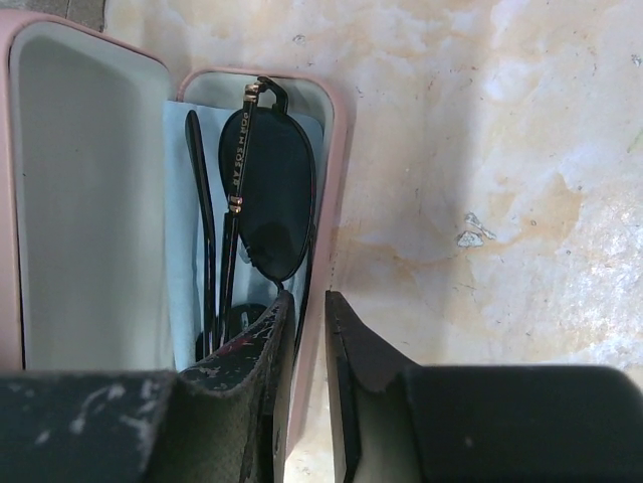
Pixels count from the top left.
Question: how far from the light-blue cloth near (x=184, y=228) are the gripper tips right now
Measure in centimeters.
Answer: Looks like 5.5 cm.

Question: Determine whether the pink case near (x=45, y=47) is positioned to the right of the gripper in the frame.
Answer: no

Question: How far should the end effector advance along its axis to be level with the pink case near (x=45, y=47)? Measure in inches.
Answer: The pink case near (x=45, y=47) is 1.0 in ahead.

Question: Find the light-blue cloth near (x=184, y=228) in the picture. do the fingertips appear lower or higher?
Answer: In the picture, the fingertips appear lower than the light-blue cloth near (x=184, y=228).

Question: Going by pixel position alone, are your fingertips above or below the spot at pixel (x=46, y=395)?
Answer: The fingertips appear above the spot at pixel (x=46, y=395) in the shot.

